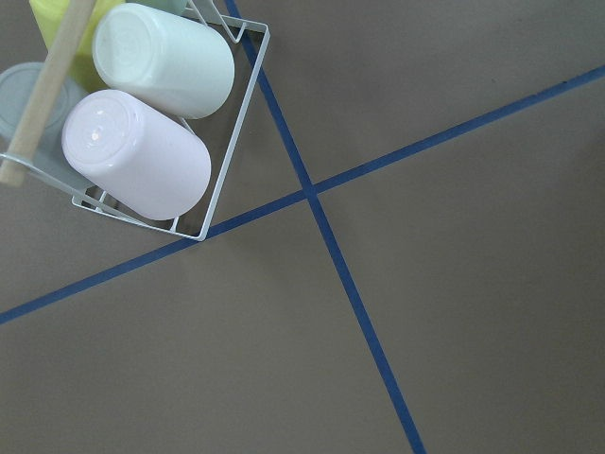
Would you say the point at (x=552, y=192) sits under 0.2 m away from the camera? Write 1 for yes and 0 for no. 0
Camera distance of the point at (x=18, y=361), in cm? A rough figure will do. 41 cm
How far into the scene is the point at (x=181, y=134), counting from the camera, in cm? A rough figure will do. 31 cm
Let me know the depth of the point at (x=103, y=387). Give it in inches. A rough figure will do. 16 in
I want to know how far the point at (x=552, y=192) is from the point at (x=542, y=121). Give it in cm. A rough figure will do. 7 cm
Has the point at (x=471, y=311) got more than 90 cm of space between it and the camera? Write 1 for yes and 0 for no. 0
